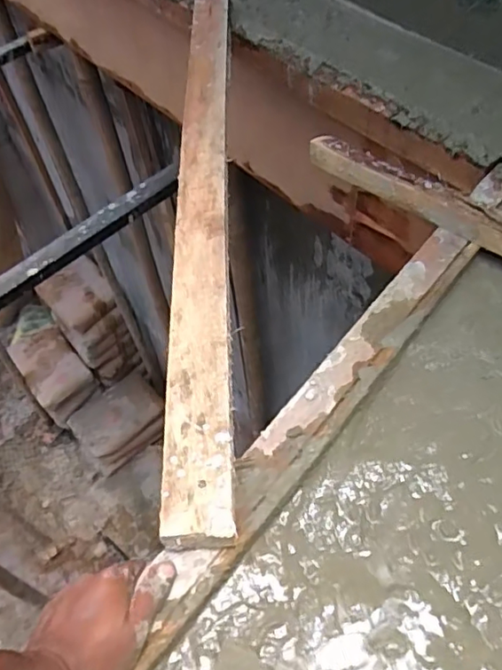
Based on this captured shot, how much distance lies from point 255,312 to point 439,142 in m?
1.310

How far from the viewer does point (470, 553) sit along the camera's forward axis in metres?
0.506

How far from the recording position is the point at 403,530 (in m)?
0.521

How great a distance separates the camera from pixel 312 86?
0.899 metres

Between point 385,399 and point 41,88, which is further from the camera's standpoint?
point 41,88

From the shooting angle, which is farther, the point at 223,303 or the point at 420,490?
the point at 223,303

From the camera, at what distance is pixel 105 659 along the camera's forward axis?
43.0cm

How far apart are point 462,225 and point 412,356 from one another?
0.182 metres

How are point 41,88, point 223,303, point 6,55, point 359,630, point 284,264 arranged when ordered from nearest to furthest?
point 359,630 → point 223,303 → point 284,264 → point 6,55 → point 41,88

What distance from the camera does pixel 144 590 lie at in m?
0.458

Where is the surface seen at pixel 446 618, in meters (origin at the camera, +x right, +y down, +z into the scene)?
(0.156, 0.225, 0.476)

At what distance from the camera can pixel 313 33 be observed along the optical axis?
100.5 centimetres

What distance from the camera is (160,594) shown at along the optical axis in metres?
0.461

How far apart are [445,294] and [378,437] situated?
191 mm

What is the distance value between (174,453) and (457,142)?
0.579 meters

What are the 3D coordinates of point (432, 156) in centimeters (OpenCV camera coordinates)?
(25.7, -25.3, 80.9)

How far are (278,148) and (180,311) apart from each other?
0.655m

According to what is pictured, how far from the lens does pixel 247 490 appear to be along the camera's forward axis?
520mm

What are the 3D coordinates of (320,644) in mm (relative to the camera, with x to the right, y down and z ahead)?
(55, 244, 475)

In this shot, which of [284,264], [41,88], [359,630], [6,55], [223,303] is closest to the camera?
[359,630]

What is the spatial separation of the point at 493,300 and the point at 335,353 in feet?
0.664

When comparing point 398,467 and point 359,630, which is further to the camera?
point 398,467

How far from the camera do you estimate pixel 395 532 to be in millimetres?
521
